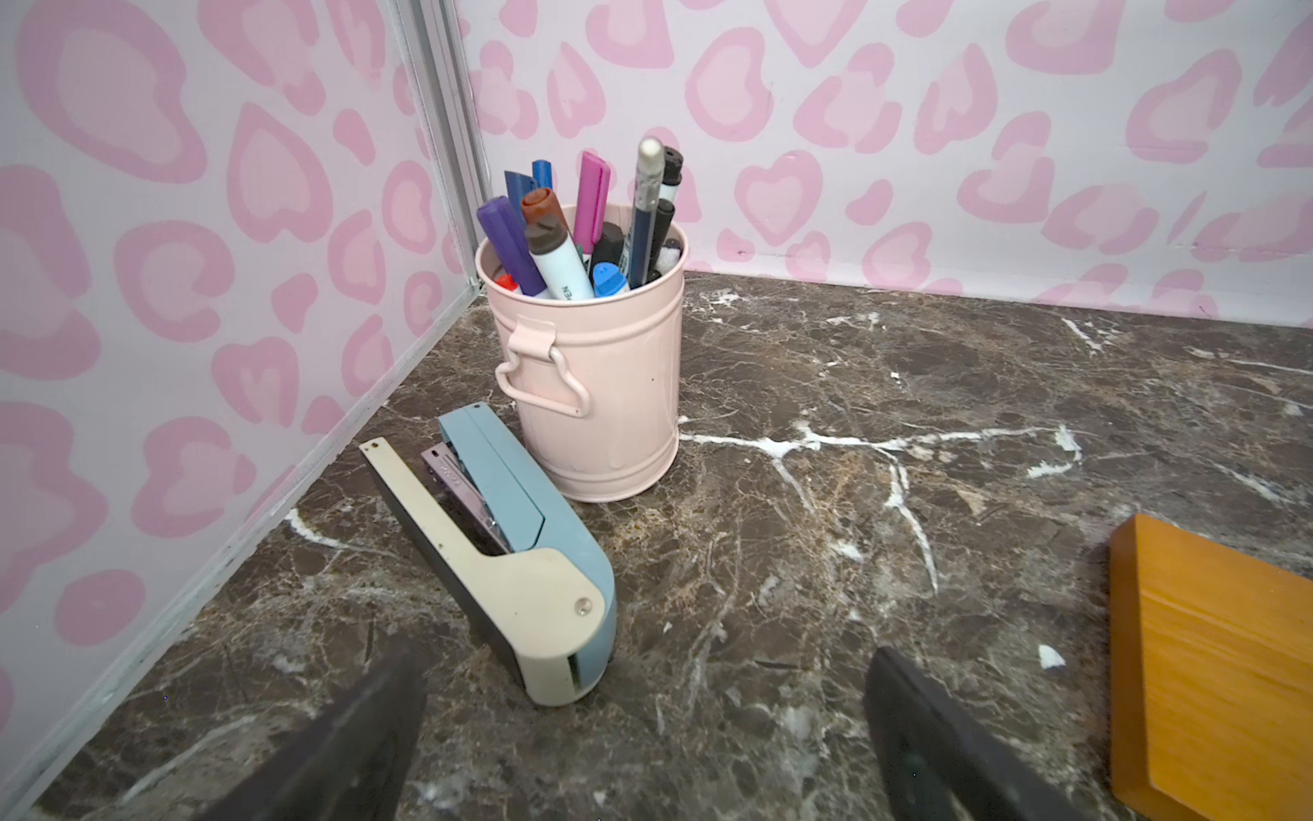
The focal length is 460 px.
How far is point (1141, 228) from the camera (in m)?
0.363
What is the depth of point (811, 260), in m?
0.435
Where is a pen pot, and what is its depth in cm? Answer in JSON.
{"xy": [590, 357], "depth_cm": 18.6}
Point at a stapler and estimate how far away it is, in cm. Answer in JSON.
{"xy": [531, 588], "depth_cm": 17.2}
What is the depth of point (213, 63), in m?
0.249
